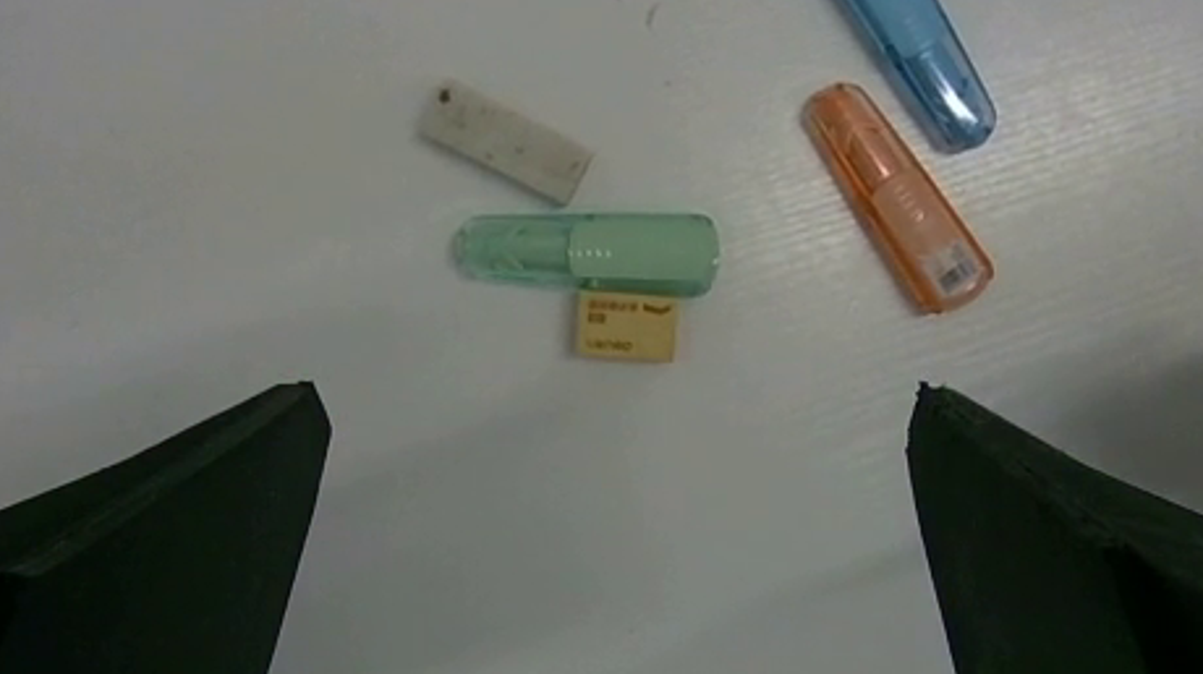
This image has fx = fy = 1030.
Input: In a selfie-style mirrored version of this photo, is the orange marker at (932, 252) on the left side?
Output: yes
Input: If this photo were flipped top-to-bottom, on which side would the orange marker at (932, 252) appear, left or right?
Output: right
